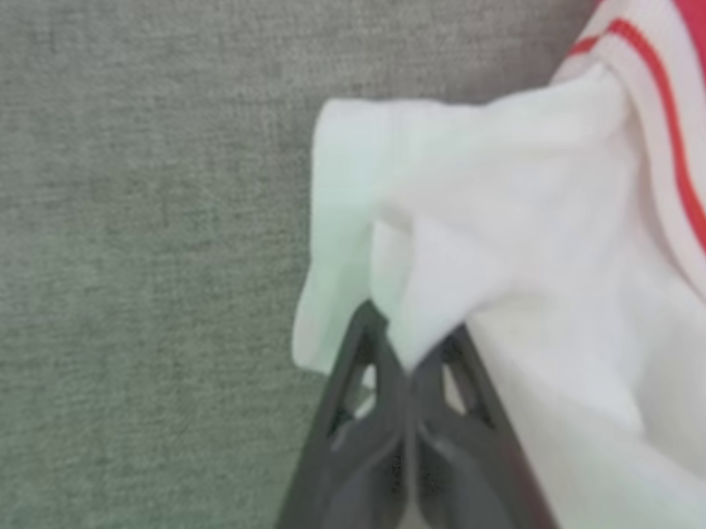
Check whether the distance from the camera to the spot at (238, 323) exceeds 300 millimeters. No.
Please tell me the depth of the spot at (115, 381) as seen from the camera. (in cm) 11.8 centimeters or so.
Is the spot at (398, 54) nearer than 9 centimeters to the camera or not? No.
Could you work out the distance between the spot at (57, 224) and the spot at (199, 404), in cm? Around 3.6 centimeters, point to point.
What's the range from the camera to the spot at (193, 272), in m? About 0.119 meters from the camera.
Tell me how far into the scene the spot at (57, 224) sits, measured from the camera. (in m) I'd say 0.118 meters.
